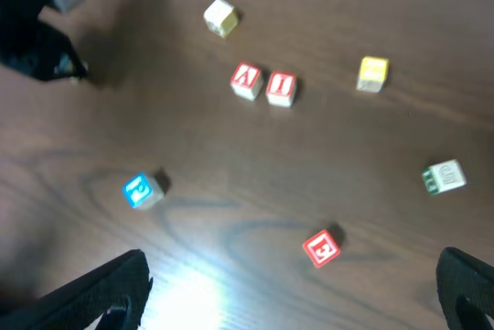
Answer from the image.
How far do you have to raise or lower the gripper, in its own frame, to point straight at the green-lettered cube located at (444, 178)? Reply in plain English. In the gripper frame, the vertical correction needed to align with the green-lettered cube located at (444, 178) is 3.2 in down.
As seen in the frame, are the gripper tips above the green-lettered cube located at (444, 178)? No.
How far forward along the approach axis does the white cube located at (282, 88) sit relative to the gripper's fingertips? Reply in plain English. Projected onto the approach axis, the distance from the fingertips to the white cube located at (282, 88) comes to 11.9 in.
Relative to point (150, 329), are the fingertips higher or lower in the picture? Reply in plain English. In the picture, the fingertips appear higher than point (150, 329).
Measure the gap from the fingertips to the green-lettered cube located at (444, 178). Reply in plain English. The gap between the jaw tips and the green-lettered cube located at (444, 178) is about 11.5 in.
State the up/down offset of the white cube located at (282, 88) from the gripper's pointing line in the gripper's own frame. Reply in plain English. The gripper's vertical error to the white cube located at (282, 88), expressed in its own frame, is 0.1 in up.
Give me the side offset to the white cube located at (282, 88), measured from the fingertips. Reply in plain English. Measured left/right from the fingertips, the white cube located at (282, 88) sits 0.4 in to the left.
